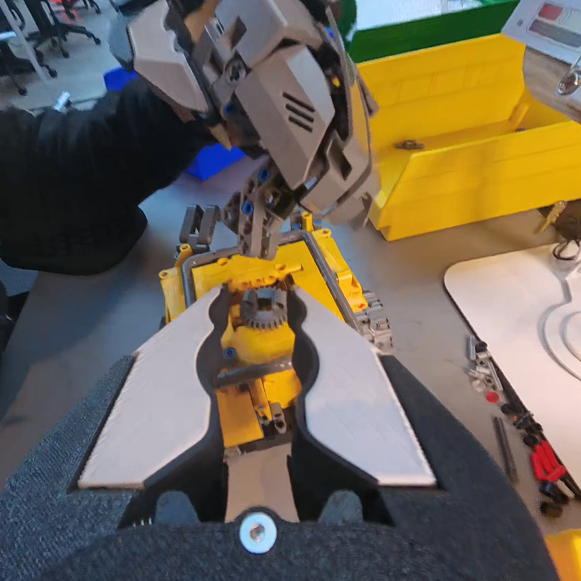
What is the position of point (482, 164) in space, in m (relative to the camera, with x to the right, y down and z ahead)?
(0.166, -0.107, 0.321)

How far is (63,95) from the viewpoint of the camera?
2.571m

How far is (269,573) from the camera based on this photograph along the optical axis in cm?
4.3

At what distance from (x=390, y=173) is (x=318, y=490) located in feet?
1.475

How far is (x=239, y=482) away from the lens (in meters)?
0.220

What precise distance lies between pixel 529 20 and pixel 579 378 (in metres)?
0.251

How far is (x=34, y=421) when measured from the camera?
25.2cm

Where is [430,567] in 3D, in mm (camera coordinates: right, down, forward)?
(20, 41, 46)

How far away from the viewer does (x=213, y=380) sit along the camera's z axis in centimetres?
15.0

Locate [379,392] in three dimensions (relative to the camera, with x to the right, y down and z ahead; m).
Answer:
(0.021, 0.026, 0.083)

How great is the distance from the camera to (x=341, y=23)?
67.7cm

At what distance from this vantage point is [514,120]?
1.695 feet

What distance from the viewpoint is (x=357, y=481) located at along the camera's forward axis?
0.062m

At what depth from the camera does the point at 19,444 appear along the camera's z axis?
0.787 ft

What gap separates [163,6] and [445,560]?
22.6 cm
